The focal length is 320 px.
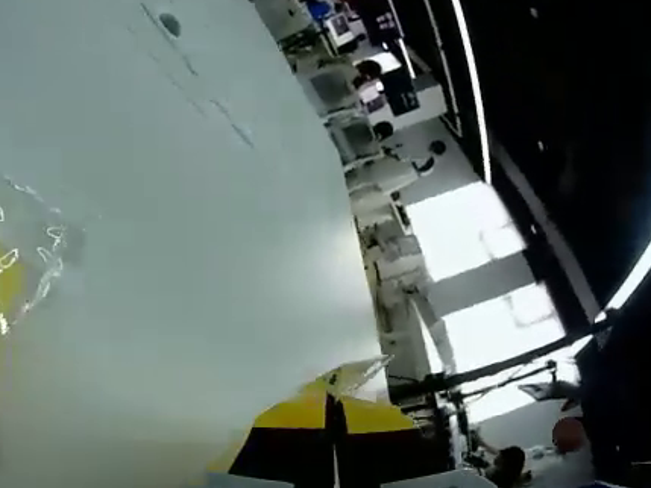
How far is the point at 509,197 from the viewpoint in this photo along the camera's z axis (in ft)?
16.85

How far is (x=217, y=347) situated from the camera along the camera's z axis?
0.23 meters

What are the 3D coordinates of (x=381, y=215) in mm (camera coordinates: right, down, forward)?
(891, -447, 5049)

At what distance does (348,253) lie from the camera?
736 millimetres

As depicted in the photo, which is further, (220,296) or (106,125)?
(220,296)

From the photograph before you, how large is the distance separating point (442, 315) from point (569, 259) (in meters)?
2.18

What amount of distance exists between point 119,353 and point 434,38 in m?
6.68

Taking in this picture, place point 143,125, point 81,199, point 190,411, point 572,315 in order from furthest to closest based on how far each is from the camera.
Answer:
1. point 572,315
2. point 143,125
3. point 190,411
4. point 81,199

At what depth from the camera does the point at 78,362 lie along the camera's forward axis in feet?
0.38

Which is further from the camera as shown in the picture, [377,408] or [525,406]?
[525,406]

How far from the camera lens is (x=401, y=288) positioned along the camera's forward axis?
16.519 feet

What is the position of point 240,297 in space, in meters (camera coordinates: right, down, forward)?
(-0.076, 0.048, 0.279)

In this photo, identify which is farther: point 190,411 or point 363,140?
point 363,140

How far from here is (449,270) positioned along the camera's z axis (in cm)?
509.1

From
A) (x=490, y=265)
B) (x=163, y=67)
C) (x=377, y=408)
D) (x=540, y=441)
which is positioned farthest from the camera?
(x=490, y=265)

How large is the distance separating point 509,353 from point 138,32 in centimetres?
513.4

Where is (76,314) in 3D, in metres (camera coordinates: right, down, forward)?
(-0.128, 0.036, 0.125)

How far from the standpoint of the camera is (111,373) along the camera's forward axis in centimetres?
13.2

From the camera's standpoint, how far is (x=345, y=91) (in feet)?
7.90

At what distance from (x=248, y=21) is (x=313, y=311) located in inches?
26.55

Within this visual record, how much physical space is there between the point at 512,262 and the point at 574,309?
1.38m

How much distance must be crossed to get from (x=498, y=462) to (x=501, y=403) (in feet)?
9.92

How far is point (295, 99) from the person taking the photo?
0.79 metres
